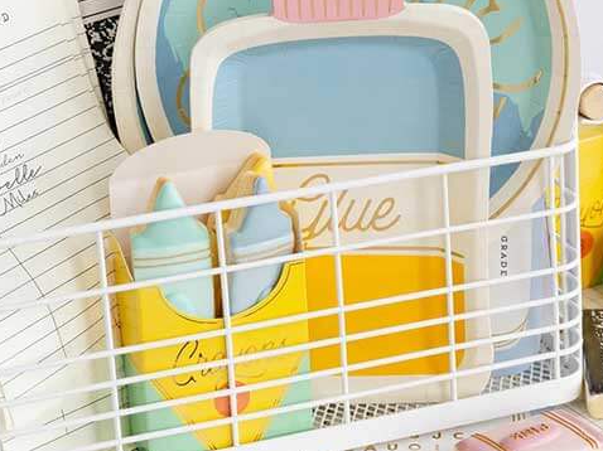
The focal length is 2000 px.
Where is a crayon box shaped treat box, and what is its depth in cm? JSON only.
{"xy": [203, 368], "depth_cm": 87.6}
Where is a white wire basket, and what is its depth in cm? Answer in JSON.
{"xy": [255, 367], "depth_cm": 89.4}
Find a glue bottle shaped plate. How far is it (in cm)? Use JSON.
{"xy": [368, 125], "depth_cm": 93.7}
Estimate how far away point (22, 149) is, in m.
0.91
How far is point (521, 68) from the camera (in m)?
0.96
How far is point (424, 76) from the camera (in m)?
0.93
